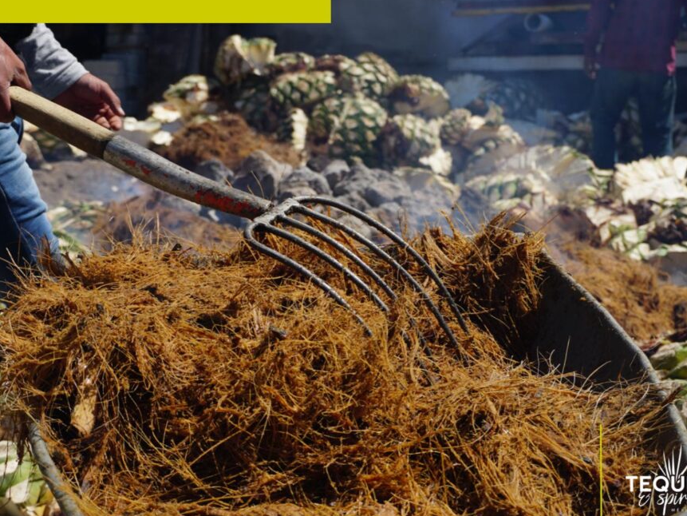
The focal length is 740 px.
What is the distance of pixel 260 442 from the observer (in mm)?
1889

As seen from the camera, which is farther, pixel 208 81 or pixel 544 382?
pixel 208 81

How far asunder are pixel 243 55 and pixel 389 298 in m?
5.54

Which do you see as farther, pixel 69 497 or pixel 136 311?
pixel 136 311

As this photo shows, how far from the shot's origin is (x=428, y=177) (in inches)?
244

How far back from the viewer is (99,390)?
1957mm

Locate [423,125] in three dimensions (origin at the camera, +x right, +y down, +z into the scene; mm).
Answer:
(751, -1243, 6938)

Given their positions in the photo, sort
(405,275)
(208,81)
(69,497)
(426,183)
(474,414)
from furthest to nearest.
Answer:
1. (208,81)
2. (426,183)
3. (405,275)
4. (474,414)
5. (69,497)

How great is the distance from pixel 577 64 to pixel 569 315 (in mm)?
6509

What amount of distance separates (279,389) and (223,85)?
6.16 m

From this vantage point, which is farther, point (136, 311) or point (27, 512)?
point (27, 512)

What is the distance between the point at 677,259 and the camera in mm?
4545

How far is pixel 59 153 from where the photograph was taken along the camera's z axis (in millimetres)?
7060

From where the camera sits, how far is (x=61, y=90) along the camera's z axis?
282 centimetres

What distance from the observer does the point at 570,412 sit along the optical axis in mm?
2067

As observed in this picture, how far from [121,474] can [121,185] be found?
490cm

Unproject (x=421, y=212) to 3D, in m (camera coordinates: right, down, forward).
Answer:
(0.54, -0.31, 5.06)

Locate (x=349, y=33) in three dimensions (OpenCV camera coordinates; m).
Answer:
(0.07, -2.77, 9.09)

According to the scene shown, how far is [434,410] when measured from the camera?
1.98m

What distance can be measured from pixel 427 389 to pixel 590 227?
3358 millimetres

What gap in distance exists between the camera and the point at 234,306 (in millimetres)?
2253

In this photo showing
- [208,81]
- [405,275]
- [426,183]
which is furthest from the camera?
[208,81]

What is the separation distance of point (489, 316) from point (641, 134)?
206 inches
